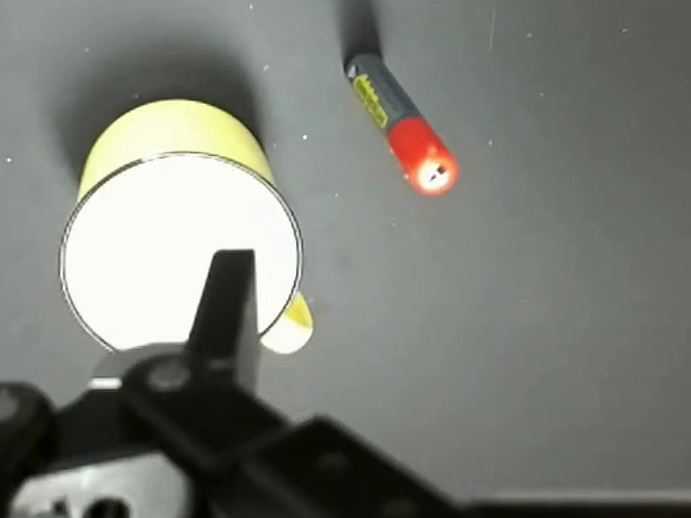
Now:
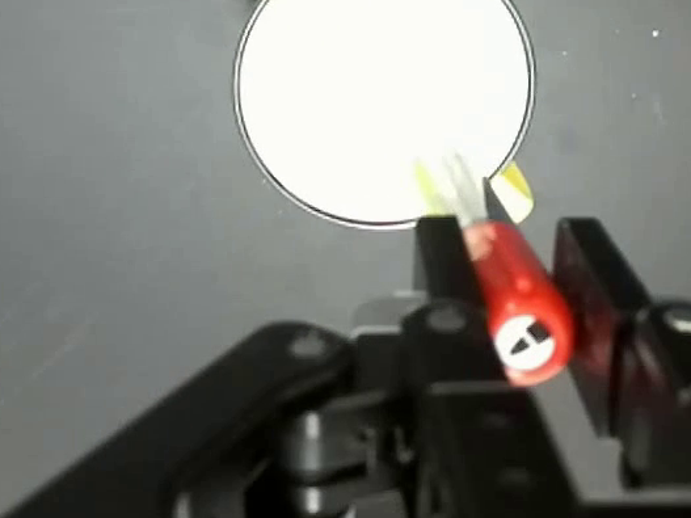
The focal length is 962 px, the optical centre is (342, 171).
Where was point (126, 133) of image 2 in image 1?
out of view
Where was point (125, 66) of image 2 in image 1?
out of view
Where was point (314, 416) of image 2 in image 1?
on the gripper
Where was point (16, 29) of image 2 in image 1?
out of view
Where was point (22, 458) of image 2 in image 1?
out of view
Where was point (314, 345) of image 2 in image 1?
on the gripper
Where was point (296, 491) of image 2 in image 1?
on the gripper
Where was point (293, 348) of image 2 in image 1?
on the gripper
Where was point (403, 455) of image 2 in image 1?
on the gripper
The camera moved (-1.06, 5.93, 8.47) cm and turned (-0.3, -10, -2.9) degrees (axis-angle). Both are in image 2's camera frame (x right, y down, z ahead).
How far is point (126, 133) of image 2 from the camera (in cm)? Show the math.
Match in image 1: out of view, so can't triangulate
Depth by eye ≈ 39.9 cm
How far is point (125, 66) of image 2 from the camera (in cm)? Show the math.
Match in image 1: out of view, so can't triangulate
Depth by eye ≈ 38.8 cm
